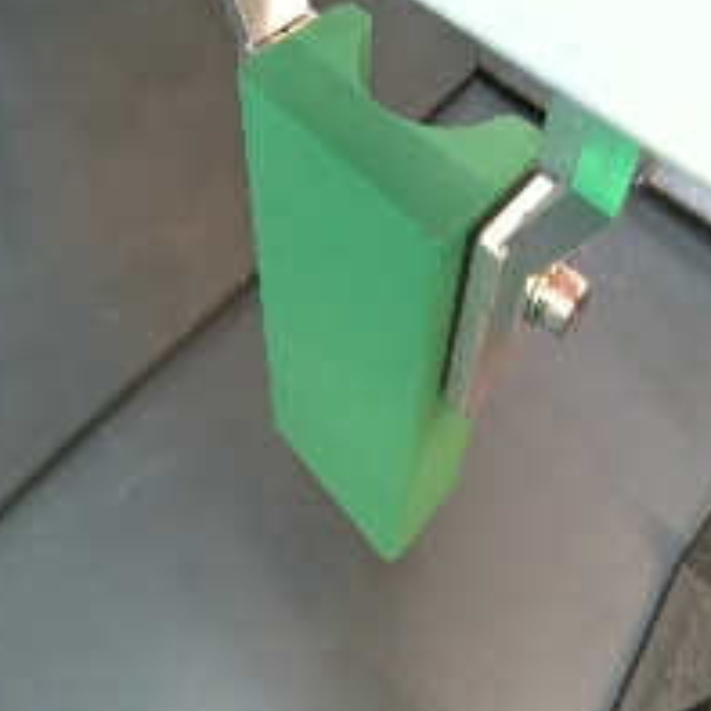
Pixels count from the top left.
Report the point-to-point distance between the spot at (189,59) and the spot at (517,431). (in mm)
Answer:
194 millimetres.
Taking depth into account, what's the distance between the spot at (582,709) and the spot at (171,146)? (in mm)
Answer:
240 millimetres.
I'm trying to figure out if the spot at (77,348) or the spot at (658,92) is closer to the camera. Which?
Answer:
The spot at (658,92).
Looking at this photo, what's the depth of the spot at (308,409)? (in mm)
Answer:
184 millimetres.
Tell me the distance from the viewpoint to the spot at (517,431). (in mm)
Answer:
256 millimetres.
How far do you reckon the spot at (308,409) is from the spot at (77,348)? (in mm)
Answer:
112 millimetres.
